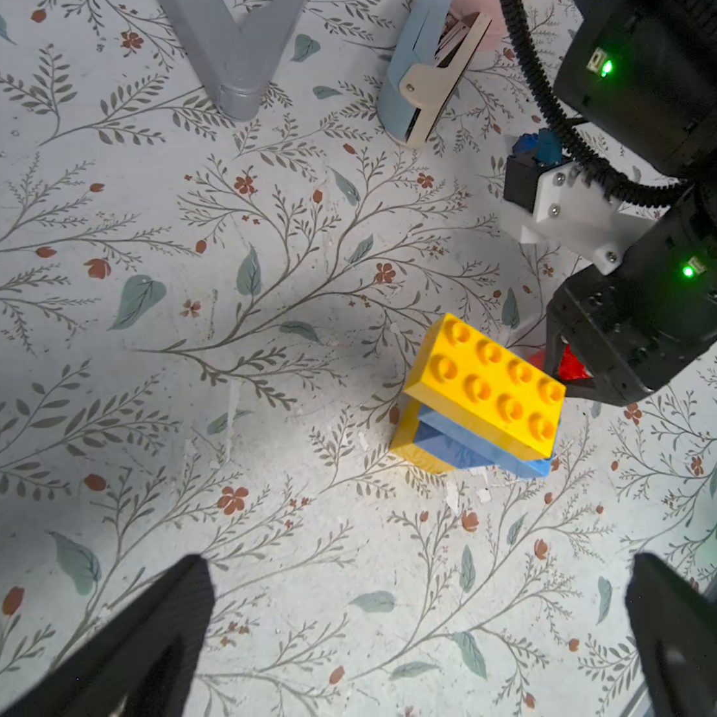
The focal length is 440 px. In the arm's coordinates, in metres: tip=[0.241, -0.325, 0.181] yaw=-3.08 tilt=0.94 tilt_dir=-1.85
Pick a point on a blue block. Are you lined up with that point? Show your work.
Blue block: pixel (457, 430)
Spot straight below the gripper: (287, 545)
Gap right in the picture ~ 0.054 m
Gap up in the picture ~ 0.046 m
Picture right, in the arm's axes = (cos(yaw), sin(yaw)) = (cos(-3.08), sin(-3.08)) = (-0.998, -0.062)
Picture up, in the arm's axes = (-sin(yaw), cos(yaw)) = (0.062, -0.998)
Move = gap right * picture right + gap up * picture up = 0.054 * (-0.998, -0.062) + 0.046 * (0.062, -0.998) = (-0.051, -0.049) m
Target = tip + move = (0.241, -0.325) + (-0.051, -0.049) = (0.190, -0.374) m
Distance to move = sqrt((-0.051)**2 + (-0.049)**2) = 0.071 m
Lined up (within 0.02 m)? 0.071 >= 0.02, so no
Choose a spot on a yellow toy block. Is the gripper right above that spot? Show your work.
Yellow toy block: pixel (470, 378)
Spot straight below the gripper: (287, 545)
Gap right in the picture ~ 0.046 m
Gap up in the picture ~ 0.060 m
Picture right, in the arm's axes = (cos(yaw), sin(yaw)) = (cos(-3.08), sin(-3.08)) = (-0.998, -0.062)
Picture up, in the arm's axes = (-sin(yaw), cos(yaw)) = (0.062, -0.998)
Move = gap right * picture right + gap up * picture up = 0.046 * (-0.998, -0.062) + 0.060 * (0.062, -0.998) = (-0.042, -0.063) m
Target = tip + move = (0.241, -0.325) + (-0.042, -0.063) = (0.199, -0.388) m
Distance to move = sqrt((-0.042)**2 + (-0.063)**2) = 0.076 m
Lined up (within 0.02 m)? 0.076 >= 0.02, so no
